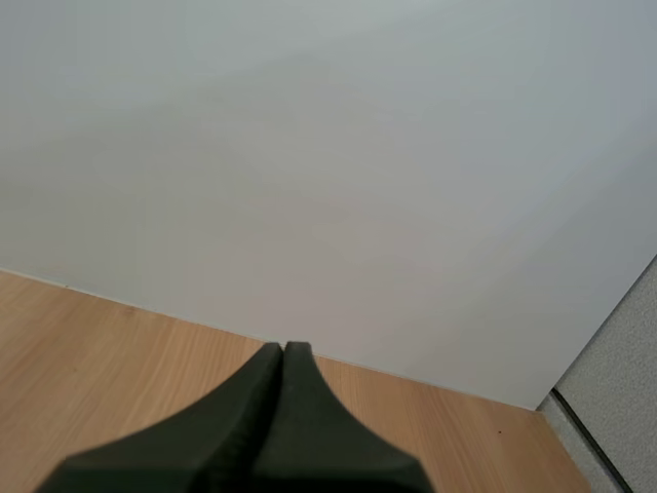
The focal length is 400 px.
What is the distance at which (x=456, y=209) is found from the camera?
0.41 metres

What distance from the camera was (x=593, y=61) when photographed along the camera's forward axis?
1.164 ft

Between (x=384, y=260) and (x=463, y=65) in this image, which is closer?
(x=463, y=65)

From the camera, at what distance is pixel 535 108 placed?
37.0 cm

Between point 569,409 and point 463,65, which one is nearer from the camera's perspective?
point 463,65

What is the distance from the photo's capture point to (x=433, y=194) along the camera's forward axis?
40.2cm

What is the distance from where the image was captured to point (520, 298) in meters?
0.47

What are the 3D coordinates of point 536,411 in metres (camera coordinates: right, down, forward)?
(0.286, 0.224, 0.549)

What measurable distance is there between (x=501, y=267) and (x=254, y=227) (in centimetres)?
27.7

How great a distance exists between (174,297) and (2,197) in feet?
0.61

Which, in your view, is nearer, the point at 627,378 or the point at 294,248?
the point at 294,248

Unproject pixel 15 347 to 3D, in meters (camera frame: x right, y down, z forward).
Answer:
(-0.274, 0.084, 0.342)

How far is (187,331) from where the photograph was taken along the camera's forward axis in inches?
17.23

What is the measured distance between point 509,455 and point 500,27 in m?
0.45

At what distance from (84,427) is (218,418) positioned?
0.31 meters

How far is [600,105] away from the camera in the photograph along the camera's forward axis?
0.37m

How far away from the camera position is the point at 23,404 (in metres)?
0.30
